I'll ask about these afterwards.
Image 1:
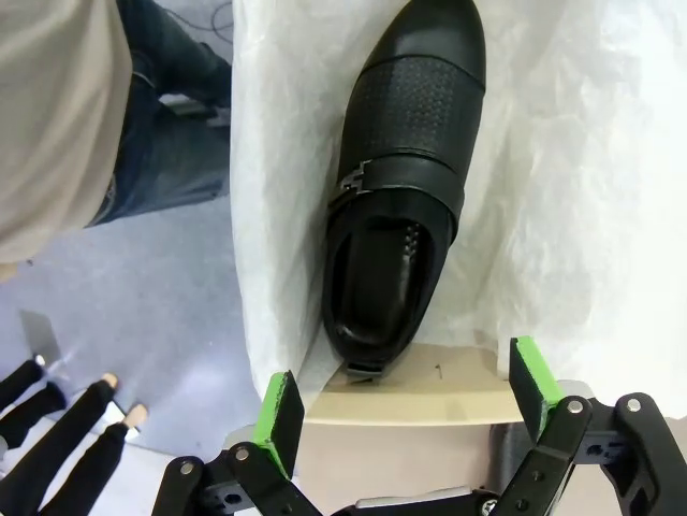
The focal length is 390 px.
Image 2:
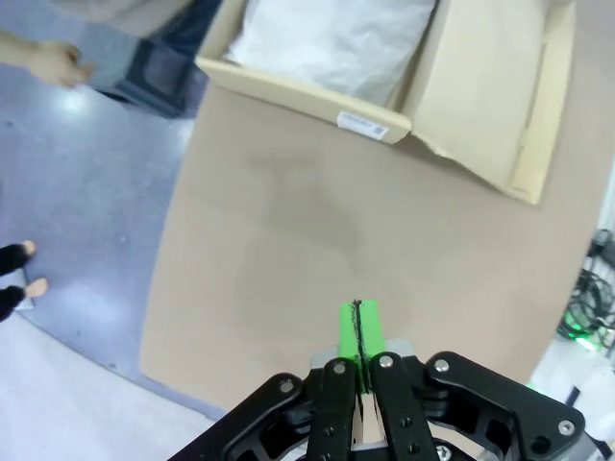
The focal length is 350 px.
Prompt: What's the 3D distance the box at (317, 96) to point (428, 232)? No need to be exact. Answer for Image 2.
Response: 23cm.

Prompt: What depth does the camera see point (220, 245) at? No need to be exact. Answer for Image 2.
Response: 44cm.

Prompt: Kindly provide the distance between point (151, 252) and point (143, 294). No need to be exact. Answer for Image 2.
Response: 21cm.

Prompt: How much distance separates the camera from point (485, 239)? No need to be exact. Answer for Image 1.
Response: 30cm.

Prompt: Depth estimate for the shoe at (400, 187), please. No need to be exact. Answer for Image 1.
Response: 20cm.

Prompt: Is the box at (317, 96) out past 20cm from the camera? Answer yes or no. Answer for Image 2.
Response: Yes.

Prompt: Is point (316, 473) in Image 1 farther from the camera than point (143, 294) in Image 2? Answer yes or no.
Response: No.

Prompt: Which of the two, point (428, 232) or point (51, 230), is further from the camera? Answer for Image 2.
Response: Point (51, 230).

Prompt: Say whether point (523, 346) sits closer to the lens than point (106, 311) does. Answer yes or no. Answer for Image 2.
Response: Yes.

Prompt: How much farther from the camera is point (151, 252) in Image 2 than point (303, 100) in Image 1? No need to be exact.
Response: 118cm.

